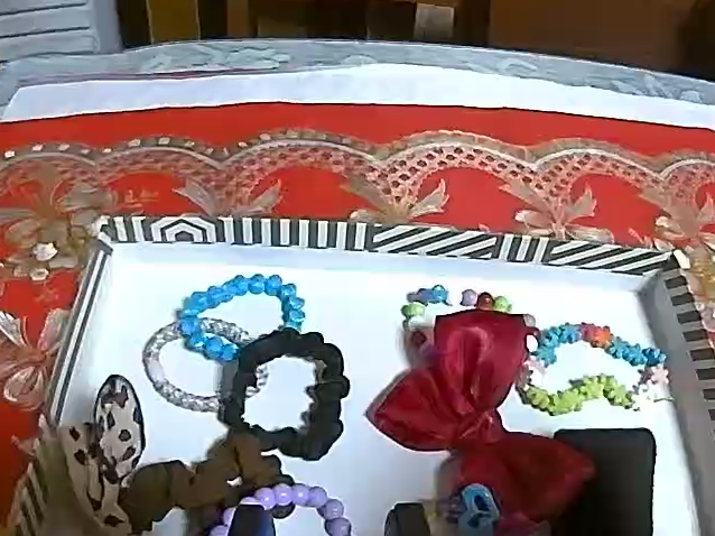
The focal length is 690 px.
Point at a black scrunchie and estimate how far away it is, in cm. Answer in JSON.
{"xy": [309, 443], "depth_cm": 31.8}
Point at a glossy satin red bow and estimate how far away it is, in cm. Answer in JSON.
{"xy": [446, 402], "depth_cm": 32.6}
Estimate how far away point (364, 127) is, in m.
0.482
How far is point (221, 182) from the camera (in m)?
0.437
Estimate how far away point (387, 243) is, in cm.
37.4
